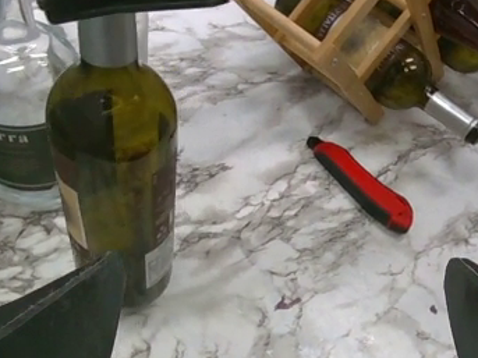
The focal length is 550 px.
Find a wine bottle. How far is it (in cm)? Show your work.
Position in the image: (110, 103)
Edge pixels: (56, 171), (176, 151)
Apparent span = sqrt((176 - 56)^2 + (171 - 151)^2) = 122 px
True span ≈ 6.9 cm
Depth = focal length * true span / apparent span = 550 * 6.9 / 122 = 31.1 cm
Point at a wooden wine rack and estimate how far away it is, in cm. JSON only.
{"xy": [321, 57], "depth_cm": 47.9}
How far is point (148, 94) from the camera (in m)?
0.30
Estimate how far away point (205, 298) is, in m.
0.49
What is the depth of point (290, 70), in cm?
72.3
